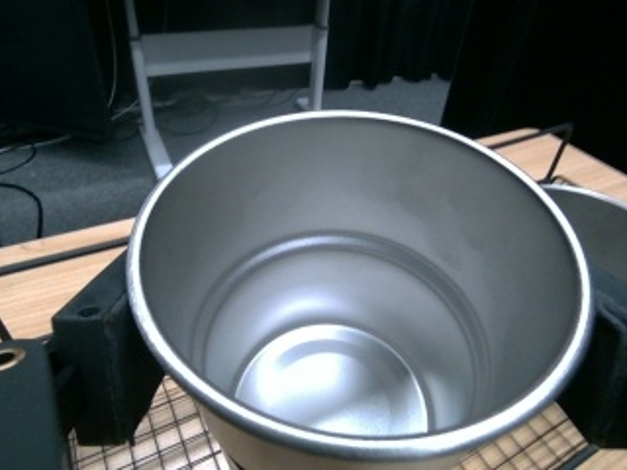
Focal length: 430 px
How far is point (x=149, y=169) from me, looking through this camera? 1.52 m, roughly.
Figure out whether point (x=410, y=279) or point (x=390, y=34) is nearer the camera. Closer: point (x=410, y=279)
From the camera's point of view, is the empty steel cup @ (x=343, y=324) or point (x=55, y=187) farther away? Point (x=55, y=187) is deeper.
From the camera, how far is point (x=349, y=100)? Its depth is about 2.15 m.
What depth does the camera see point (x=212, y=81) at? Roughly 2.00 m from the viewpoint.
Where along the depth axis is point (x=473, y=373), counting from the camera? 0.09 m or so.
